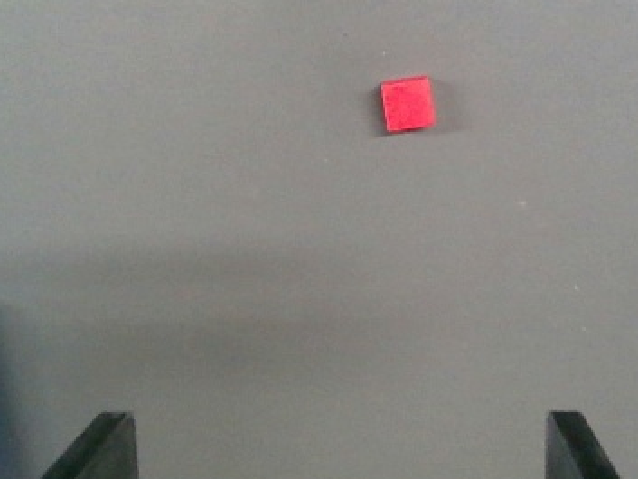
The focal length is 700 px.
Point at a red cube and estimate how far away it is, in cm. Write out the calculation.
Pixel: (407, 98)
Edge pixels: (404, 77), (411, 129)
Size in the image = √((411 - 404)² + (129 - 77)²) = 52 px
True size ≈ 4.0 cm
Distance = focal length · true size / size in the image = 700 · 4.0 / 52 = 53.8 cm
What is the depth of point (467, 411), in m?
0.603
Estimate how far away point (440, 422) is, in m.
0.605
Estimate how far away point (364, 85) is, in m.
0.554
